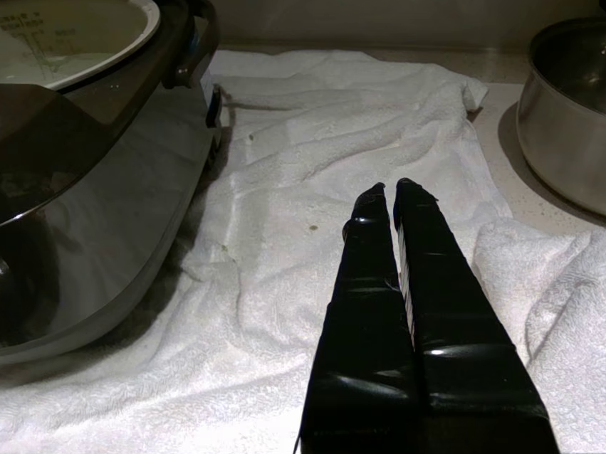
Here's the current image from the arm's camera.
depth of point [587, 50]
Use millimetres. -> The z-distance from the camera to point [587, 50] is 486 mm.
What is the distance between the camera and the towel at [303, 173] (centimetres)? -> Measured from the camera, the towel at [303, 173] is 47.7 cm away.
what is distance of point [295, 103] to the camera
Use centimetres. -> The camera is separated from point [295, 103] by 56.9 cm.
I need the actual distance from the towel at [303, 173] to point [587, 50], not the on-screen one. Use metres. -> The distance from the towel at [303, 173] to point [587, 50] is 0.360 m.
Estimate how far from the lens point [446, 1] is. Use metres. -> In this image, the depth of point [446, 1] is roughly 0.589 m.
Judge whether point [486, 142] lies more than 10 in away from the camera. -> yes
